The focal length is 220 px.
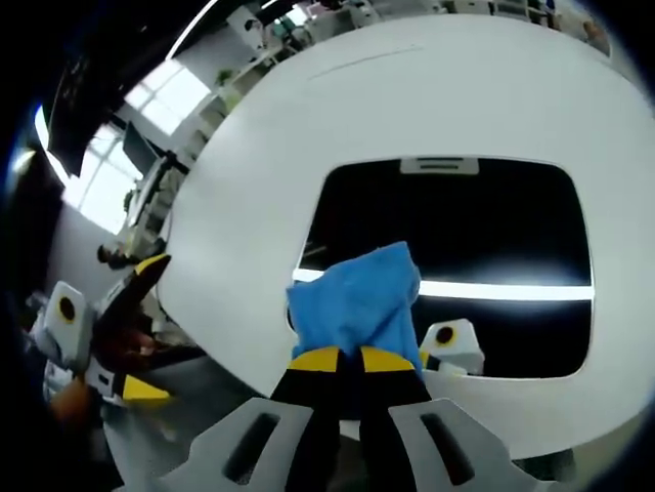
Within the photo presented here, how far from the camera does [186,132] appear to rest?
3.212m

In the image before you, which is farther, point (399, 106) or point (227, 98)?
point (227, 98)

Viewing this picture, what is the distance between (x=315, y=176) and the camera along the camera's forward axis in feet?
0.726

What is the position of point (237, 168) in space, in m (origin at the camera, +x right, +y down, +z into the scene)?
(-0.184, -0.148, 0.339)

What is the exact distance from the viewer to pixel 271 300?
0.606 ft

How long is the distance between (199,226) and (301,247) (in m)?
0.267

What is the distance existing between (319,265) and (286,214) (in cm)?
8.1

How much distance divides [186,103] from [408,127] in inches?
210.85

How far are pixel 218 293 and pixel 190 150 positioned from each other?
4895mm

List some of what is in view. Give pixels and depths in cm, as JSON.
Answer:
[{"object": "blue cleaning cloth", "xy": [358, 296], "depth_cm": 11.1}]

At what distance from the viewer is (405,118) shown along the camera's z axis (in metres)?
0.197

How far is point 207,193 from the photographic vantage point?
0.376m

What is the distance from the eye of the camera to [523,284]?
95 mm

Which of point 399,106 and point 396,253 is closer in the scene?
point 396,253

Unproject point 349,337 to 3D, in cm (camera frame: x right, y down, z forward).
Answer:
(0.5, 4.5, 10.5)

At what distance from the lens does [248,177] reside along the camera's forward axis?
0.983 feet

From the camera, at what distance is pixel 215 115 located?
3265 millimetres

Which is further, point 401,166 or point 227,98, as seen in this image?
point 227,98
